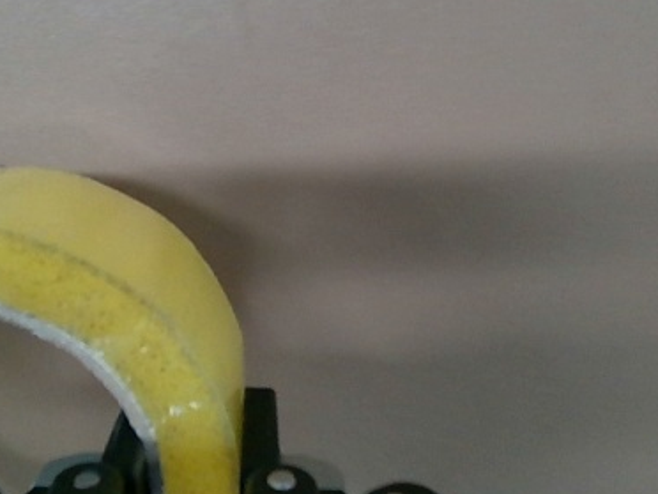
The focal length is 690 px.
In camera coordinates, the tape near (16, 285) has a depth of 118 millimetres.
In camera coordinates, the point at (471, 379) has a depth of 216 millimetres.
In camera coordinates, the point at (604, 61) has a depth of 193 millimetres.
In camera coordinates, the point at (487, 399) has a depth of 218 millimetres.
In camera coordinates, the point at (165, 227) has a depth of 165 millimetres.
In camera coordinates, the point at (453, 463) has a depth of 224 millimetres.
